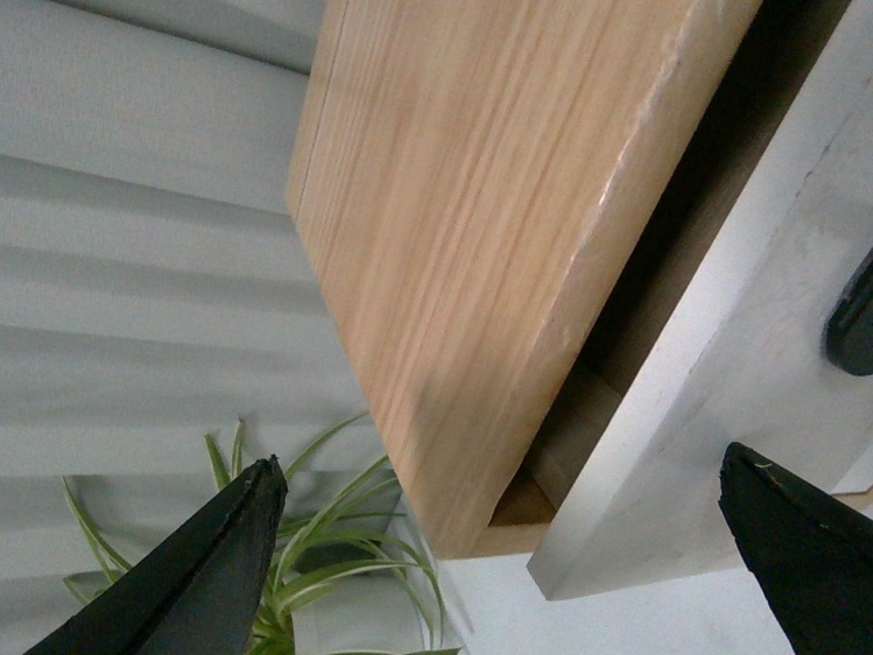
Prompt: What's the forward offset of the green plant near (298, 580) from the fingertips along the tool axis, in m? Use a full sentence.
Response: In the pointing direction, the distance still to close between the jaws and the green plant near (298, 580) is 0.217 metres.

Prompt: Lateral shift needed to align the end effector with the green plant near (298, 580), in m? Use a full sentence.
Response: Compared with the fingertips, the green plant near (298, 580) sits off to the side by 0.127 metres to the left.

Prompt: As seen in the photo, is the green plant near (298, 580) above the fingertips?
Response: No.

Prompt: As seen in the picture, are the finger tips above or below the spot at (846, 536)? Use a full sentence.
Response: The finger tips appear above the spot at (846, 536) in the picture.

